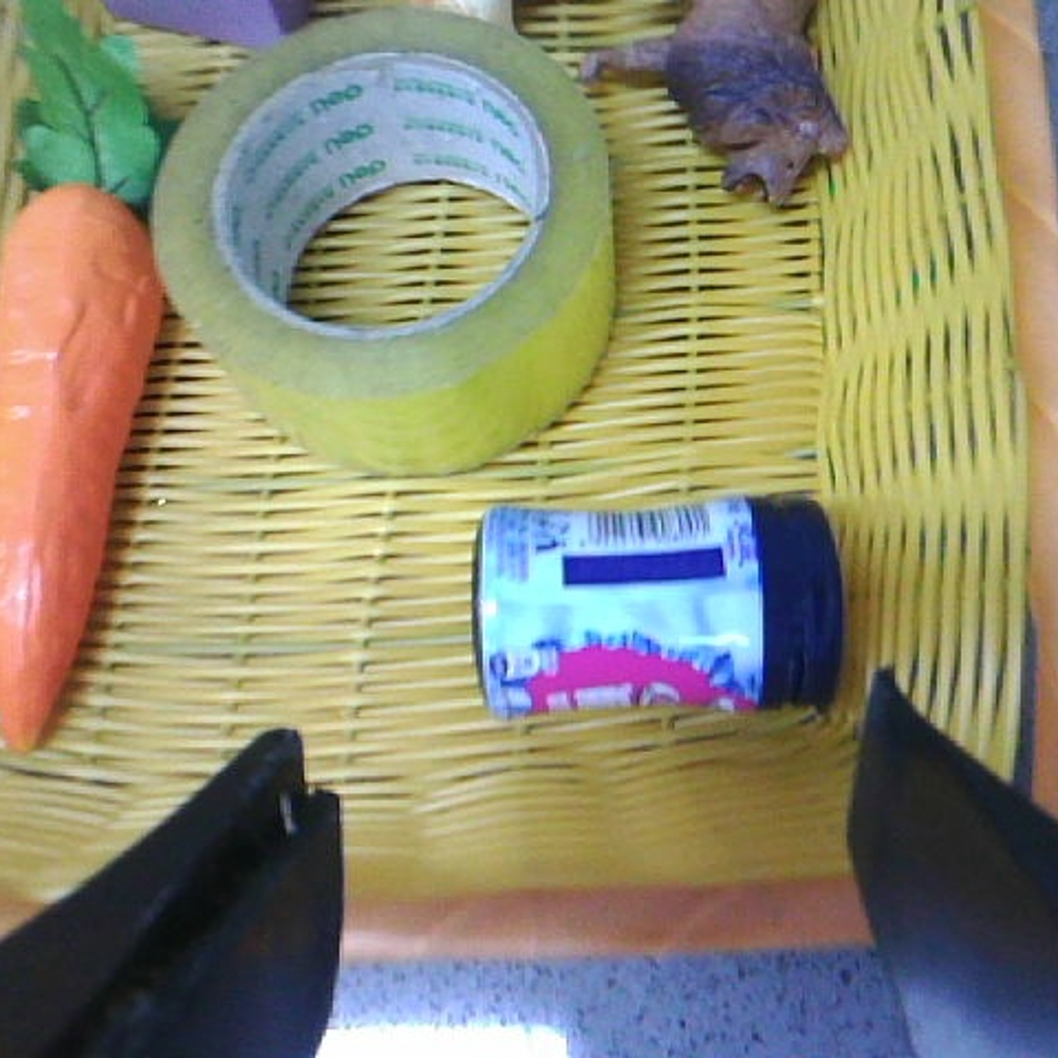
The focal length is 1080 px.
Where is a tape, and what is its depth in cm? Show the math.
Position in the image: (375, 100)
Edges: (267, 52), (548, 422)
Apparent size = sqrt((548 - 267)^2 + (422 - 52)^2) = 465 px
True size ≈ 11.8 cm
Depth = focal length * true size / apparent size = 1080 * 11.8 / 465 = 27.4 cm
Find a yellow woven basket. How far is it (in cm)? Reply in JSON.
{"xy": [860, 347], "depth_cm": 28.4}
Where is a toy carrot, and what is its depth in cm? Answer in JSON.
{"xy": [76, 314], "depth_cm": 27.4}
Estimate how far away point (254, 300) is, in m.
0.254
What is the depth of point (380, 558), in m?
0.285
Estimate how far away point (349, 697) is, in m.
0.272
